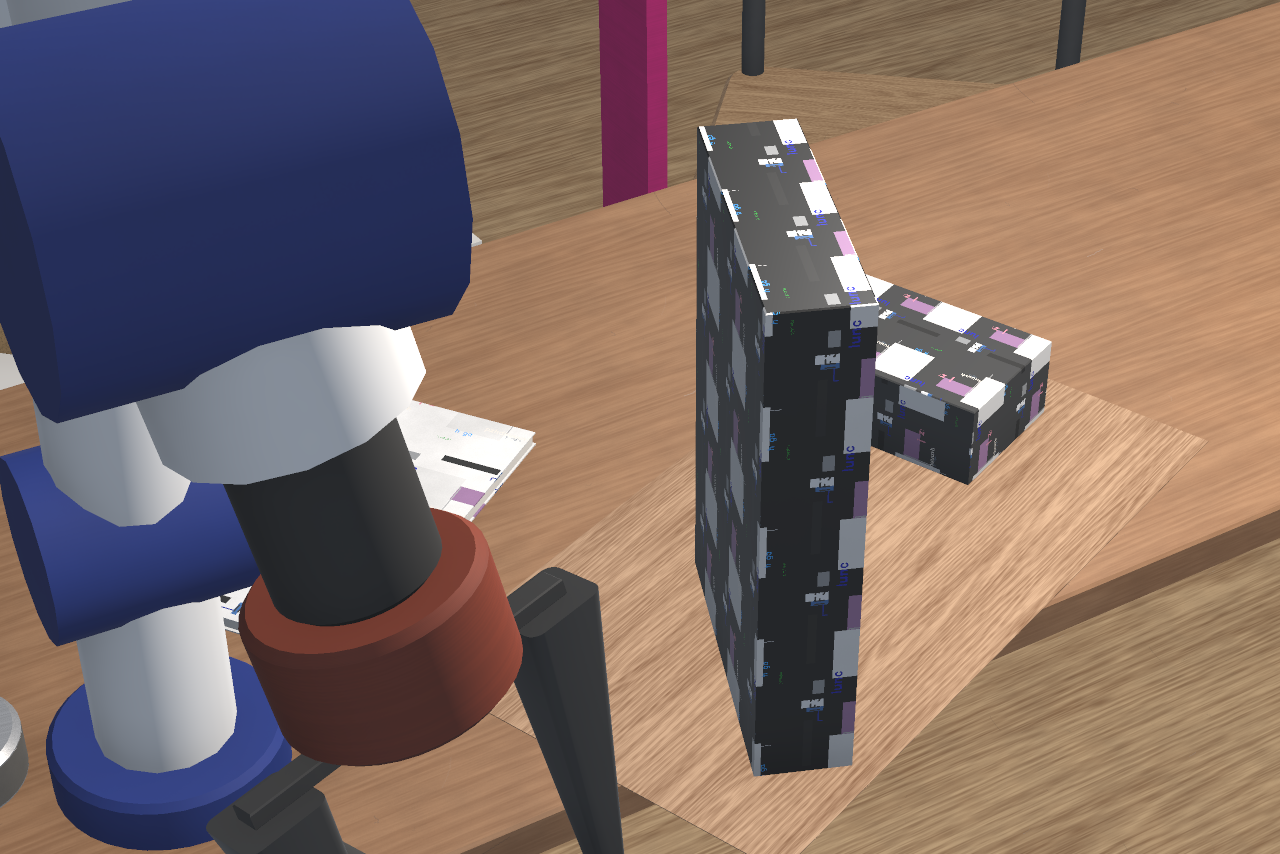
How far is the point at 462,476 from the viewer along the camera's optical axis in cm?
153.2

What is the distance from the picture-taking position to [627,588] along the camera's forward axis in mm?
1453

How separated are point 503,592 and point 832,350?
1.606 ft

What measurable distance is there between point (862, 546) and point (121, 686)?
1.300 ft

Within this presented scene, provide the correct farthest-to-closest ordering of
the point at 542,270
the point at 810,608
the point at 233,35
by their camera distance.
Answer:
the point at 542,270 → the point at 810,608 → the point at 233,35

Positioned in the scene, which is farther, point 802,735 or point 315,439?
point 802,735

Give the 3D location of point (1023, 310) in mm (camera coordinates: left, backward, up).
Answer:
(-278, -1706, 84)

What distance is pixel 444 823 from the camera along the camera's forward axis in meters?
1.291

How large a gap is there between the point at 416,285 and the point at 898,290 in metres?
1.038

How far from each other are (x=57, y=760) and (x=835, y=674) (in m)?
0.426

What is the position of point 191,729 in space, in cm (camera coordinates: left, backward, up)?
(24.1, -126.6, -16.2)

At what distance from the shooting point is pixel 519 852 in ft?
4.265

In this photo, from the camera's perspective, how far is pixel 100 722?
127.0cm

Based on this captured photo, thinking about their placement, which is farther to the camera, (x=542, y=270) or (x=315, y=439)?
(x=542, y=270)

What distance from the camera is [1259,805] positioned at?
2.509m

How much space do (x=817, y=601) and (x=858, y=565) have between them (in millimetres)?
30

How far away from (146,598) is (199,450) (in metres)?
0.592

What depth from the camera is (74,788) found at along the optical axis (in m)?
1.268

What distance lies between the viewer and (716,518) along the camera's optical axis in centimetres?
136.2

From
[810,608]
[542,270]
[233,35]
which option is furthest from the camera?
[542,270]

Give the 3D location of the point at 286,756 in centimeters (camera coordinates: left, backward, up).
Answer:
(19.7, -131.1, -18.3)

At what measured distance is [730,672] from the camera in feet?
4.482

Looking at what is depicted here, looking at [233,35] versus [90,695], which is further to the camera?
[90,695]
